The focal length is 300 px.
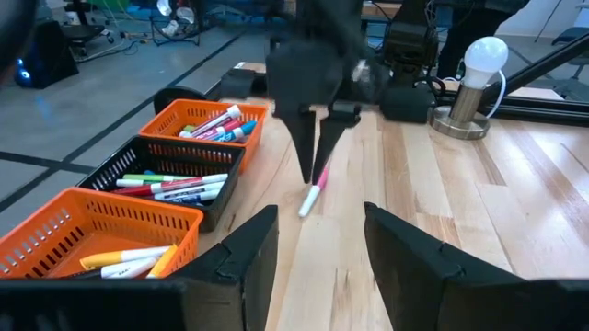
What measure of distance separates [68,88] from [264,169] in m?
3.131

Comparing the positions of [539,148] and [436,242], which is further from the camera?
[539,148]

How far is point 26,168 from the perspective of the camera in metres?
1.752

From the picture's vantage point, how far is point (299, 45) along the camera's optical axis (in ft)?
0.742

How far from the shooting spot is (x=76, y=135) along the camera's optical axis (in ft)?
6.731

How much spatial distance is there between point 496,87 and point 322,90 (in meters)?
0.462

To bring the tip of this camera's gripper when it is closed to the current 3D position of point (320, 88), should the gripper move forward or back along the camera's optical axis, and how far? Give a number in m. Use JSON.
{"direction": "forward", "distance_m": 0.122}

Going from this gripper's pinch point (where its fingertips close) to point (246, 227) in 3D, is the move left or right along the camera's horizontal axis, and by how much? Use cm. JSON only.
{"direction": "left", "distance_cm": 2.4}

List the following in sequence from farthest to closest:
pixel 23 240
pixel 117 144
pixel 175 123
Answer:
pixel 117 144 > pixel 175 123 > pixel 23 240

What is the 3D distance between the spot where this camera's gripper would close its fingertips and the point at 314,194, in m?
0.269

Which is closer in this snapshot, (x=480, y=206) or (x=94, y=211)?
(x=94, y=211)

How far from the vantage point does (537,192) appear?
0.394 m

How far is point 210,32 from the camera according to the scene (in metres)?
4.285

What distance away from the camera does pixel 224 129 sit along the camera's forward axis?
17.30 inches

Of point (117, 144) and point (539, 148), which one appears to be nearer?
point (539, 148)

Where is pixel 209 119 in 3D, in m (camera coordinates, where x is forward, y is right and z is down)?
(0.476, -0.139, -0.079)

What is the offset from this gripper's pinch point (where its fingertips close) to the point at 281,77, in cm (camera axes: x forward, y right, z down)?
(11.2, -2.1, -8.6)

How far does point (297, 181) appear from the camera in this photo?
0.406m

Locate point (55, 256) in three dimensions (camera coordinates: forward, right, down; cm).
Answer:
(28.8, -23.6, 8.6)

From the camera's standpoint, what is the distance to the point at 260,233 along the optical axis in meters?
0.080

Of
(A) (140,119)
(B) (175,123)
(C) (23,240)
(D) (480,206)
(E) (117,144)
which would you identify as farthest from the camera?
(A) (140,119)

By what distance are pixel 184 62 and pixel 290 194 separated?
3372 mm

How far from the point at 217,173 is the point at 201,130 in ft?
0.277

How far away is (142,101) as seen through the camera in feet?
8.181

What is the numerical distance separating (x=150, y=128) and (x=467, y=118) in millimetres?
505

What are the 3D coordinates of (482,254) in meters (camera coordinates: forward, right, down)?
(0.314, 0.198, 0.092)

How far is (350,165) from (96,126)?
2332mm
